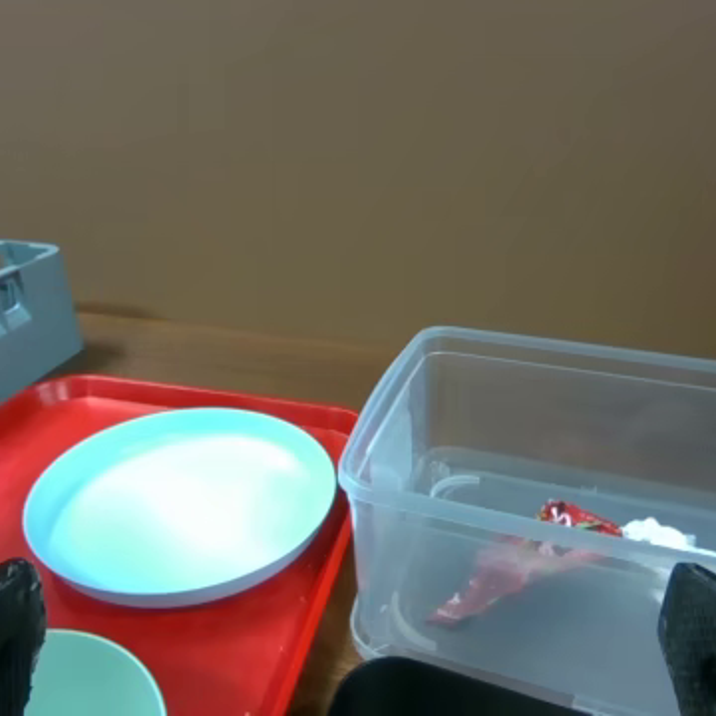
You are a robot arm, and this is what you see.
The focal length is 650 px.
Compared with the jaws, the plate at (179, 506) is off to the left.
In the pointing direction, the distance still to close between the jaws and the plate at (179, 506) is twenty-five centimetres.
